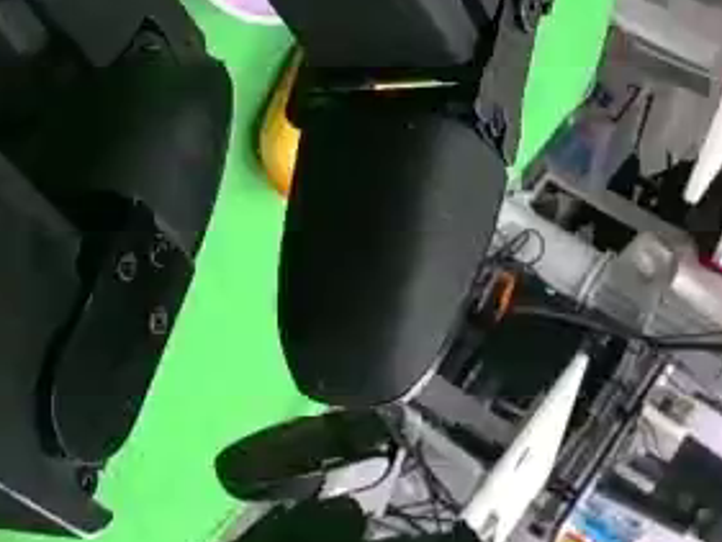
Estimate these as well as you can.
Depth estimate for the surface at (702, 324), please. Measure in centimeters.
276.0 cm
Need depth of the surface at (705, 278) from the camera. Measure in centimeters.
276.8 cm
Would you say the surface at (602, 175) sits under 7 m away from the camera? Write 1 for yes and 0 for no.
1
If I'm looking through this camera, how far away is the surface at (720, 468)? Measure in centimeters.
318.1 cm
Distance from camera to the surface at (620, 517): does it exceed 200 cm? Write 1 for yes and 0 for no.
1
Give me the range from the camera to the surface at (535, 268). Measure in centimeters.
286.1 cm
